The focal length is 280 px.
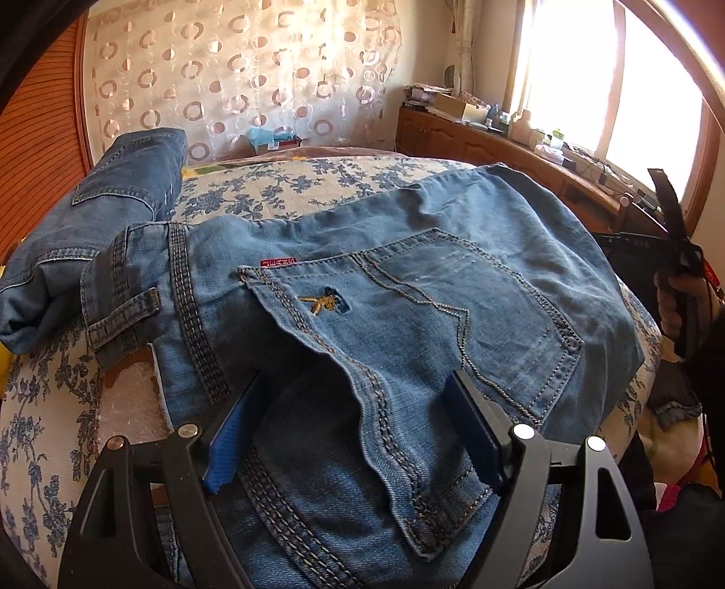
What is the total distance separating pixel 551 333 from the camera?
12.2cm

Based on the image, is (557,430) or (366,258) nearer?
(557,430)

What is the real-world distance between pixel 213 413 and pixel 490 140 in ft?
5.520

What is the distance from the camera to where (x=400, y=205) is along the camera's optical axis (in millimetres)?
219

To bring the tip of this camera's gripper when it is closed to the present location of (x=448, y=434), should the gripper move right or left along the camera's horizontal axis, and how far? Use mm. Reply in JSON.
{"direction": "right", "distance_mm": 34}

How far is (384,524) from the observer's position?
66 millimetres

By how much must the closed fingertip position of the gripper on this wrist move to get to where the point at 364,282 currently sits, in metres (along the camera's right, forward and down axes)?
(0.005, 0.013, -0.046)

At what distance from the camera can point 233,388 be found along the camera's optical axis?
0.307ft

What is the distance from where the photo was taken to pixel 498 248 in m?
0.187

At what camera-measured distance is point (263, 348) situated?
0.330ft

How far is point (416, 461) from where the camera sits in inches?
3.20

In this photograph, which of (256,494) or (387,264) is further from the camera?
(387,264)

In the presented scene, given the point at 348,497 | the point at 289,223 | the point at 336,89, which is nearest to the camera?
the point at 348,497

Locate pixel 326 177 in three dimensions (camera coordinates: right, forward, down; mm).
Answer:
(-36, 308, -150)

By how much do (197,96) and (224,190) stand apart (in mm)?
1727

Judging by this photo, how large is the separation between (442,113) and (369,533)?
2.019m

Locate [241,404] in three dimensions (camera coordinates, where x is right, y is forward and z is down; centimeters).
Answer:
(-3.7, 8.1, 3.2)

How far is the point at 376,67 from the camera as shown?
4.766ft

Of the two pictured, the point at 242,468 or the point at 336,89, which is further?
the point at 336,89

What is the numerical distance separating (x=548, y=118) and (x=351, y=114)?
1.368m

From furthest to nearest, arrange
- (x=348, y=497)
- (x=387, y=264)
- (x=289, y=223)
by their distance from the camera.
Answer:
1. (x=289, y=223)
2. (x=387, y=264)
3. (x=348, y=497)

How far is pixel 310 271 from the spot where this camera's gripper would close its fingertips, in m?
0.058

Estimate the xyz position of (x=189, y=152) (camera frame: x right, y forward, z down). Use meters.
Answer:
(-1.123, 1.431, -1.015)

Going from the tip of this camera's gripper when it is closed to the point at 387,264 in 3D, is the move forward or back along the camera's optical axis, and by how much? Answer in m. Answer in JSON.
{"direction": "forward", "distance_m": 0.027}

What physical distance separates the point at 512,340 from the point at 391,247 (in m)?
0.091

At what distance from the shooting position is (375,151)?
1.321m

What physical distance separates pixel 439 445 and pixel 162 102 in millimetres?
2088
